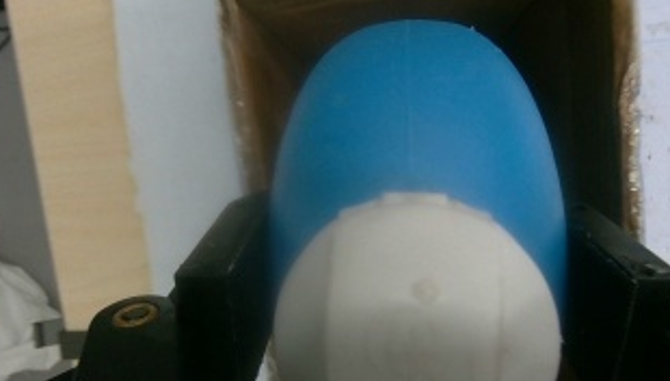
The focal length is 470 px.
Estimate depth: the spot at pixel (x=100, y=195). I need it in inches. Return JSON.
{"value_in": 13.2}
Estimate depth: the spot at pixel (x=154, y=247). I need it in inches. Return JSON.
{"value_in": 12.5}
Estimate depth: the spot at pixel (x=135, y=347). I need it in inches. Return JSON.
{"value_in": 2.6}
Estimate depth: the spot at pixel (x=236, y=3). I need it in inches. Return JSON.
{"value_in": 4.9}
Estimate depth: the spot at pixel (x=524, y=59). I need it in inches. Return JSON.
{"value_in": 6.7}
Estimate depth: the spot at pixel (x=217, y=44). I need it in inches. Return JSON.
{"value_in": 11.8}
